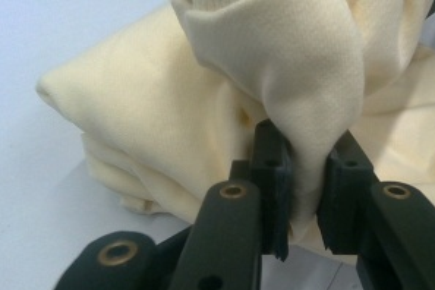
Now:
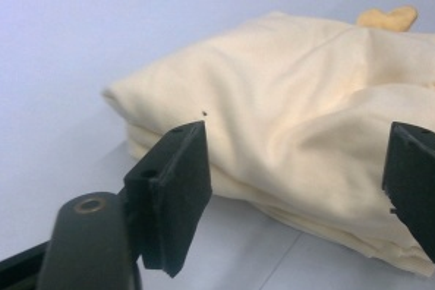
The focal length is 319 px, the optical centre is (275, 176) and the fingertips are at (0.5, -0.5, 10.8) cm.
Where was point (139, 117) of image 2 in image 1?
[89, 126]
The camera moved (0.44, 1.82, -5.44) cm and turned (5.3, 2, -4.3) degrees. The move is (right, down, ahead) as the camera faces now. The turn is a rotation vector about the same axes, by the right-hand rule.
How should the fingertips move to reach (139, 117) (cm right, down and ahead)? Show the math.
Match in image 1: (89, 126)
Lens distortion: small
Without the rotation = (89, 126) rotated by (-5.3, -2, 4.3) degrees = (79, 141)
Parallax in x = 79 - 139 = -60 px
Pixels from centre = 79 - 275 = -196 px
Depth = (focal length * move right - pixels from centre * move ahead) / parallax = (319 * 0.44 - (-196) * (-5.44)) / (-60) = (140.36 - 1066.24) / (-60) = -925.88 / (-60) = 15.4 cm
Right of the camera = (x - centre x) * depth / focal length = (139 - 275) * 15.4 / 319 = -6.6 cm
Down from the camera = (y - centre y) * depth / focal length = (117 - 176) * 15.4 / 319 = -2.8 cm
From the fingertips = (right, down, depth) - fingertips = (-6.6, -2.8, 15.4) - (0.5, -0.5, 10.8) = (-7.1, -2.3, 4.6) cm
Would closing now pinch that exact spot? no
